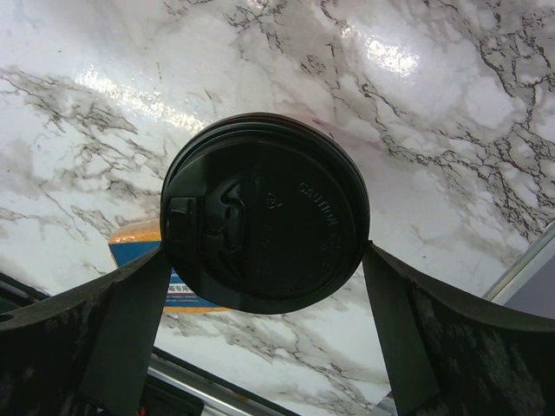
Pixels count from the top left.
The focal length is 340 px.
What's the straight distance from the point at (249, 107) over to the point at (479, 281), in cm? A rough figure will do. Approx. 22cm
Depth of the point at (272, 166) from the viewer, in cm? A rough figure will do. Approx. 13cm
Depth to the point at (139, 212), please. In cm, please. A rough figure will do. Approx. 28cm
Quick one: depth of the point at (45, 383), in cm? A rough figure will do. Approx. 7cm
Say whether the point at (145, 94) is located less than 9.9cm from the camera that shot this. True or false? False
